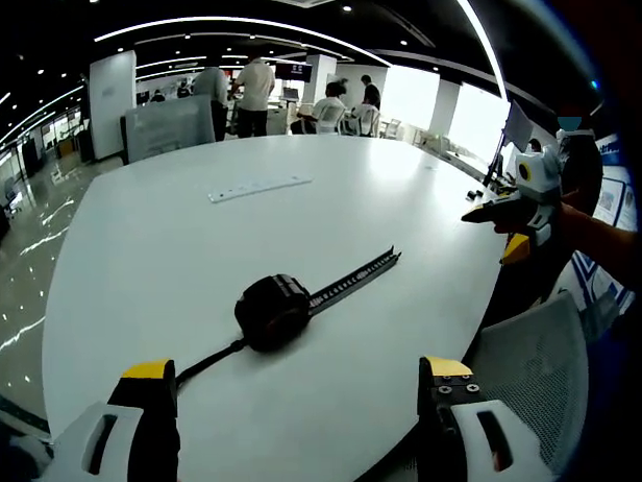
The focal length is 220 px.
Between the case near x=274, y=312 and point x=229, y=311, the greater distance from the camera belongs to point x=229, y=311.
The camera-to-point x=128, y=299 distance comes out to twenty-three centimetres.
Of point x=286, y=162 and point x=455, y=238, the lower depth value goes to point x=455, y=238.
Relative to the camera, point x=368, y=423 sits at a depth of eighteen centimetres.
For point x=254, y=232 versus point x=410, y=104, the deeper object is point x=410, y=104.
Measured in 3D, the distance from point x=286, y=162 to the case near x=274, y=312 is sixty-three centimetres.
